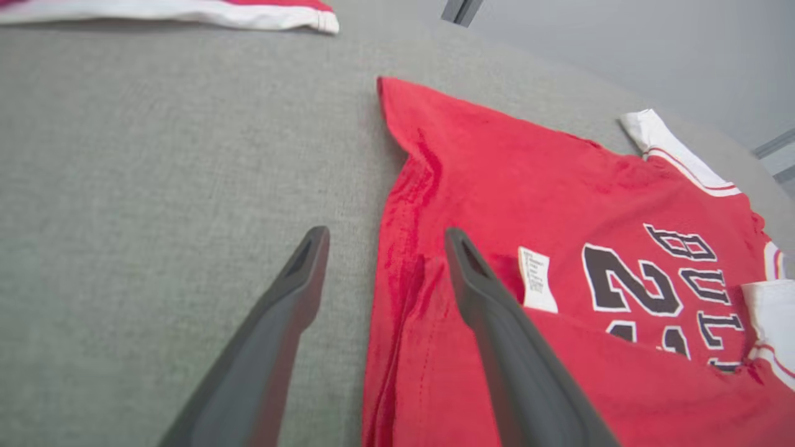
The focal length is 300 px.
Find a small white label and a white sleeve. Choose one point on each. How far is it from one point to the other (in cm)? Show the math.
Small white label: at (534, 262), depth ≈ 17.2 cm
White sleeve: at (658, 143), depth ≈ 29.6 cm
Gap across the image ≈ 21.1 cm
Depth gap = 29.6 − 17.2 = 12.4 cm
Total distance = √(gap across the image² + depth gap²) = √(21.1² + 12.4²) = 24.5 cm
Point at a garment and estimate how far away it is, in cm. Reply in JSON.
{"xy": [644, 227], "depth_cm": 23.3}
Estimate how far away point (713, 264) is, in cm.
23.5
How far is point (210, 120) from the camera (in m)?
0.166
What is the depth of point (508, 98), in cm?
26.9
